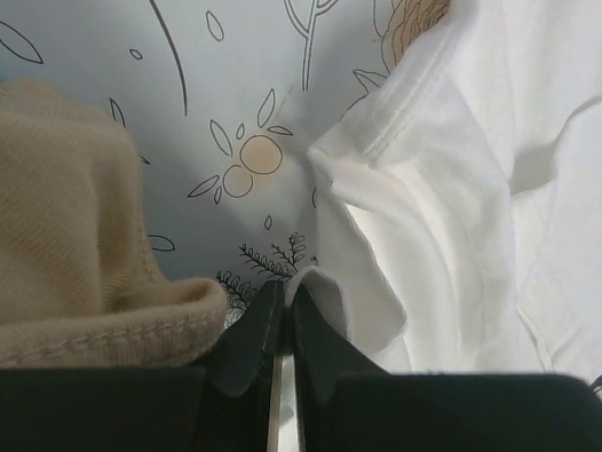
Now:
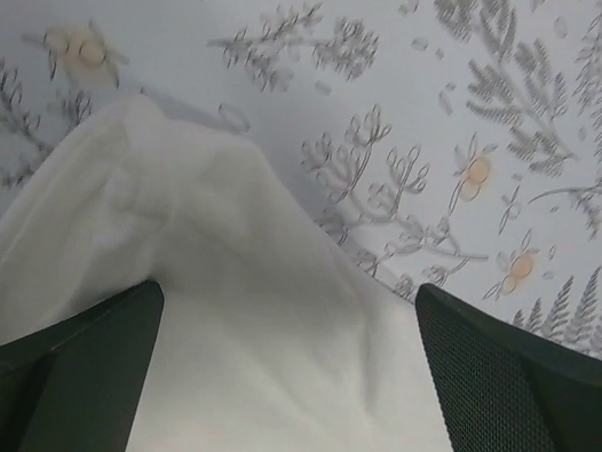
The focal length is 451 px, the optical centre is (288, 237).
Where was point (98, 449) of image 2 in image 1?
on the gripper
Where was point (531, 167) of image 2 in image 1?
out of view
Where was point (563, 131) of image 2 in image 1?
out of view
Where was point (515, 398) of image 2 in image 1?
on the gripper
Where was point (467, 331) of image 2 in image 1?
on the gripper
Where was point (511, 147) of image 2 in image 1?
out of view
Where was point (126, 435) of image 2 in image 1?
on the gripper
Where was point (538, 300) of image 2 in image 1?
out of view
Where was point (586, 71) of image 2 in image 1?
out of view
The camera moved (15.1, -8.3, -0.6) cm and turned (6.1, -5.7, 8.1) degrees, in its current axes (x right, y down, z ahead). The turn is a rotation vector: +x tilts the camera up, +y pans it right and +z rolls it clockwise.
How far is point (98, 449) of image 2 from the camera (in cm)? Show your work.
Match in image 1: it moves with the camera, so can't triangulate
Depth ≈ 10.4 cm
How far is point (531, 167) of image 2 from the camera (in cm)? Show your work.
Match in image 1: out of view, so can't triangulate
Depth ≈ 18.8 cm
